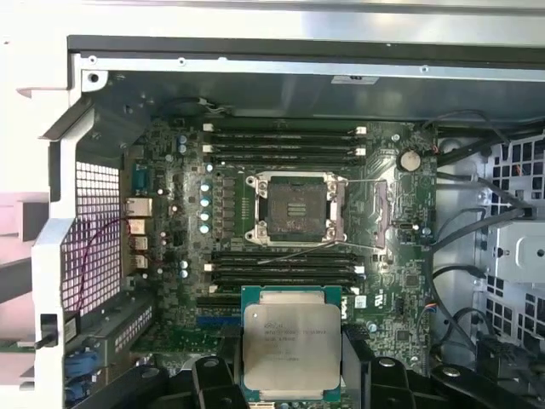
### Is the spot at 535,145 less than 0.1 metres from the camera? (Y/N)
N

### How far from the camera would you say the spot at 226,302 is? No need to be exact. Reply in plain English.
Somewhere near 0.35 metres.

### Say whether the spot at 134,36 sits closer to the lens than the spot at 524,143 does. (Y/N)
Y

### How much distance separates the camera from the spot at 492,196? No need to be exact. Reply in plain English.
About 0.35 metres from the camera.

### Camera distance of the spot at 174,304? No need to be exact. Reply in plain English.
I'd estimate 0.35 metres.

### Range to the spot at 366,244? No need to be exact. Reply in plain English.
About 0.35 metres.

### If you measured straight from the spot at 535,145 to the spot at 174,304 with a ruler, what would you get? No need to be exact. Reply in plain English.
I get 0.37 metres.

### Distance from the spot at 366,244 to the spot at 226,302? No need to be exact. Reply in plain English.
~0.16 metres

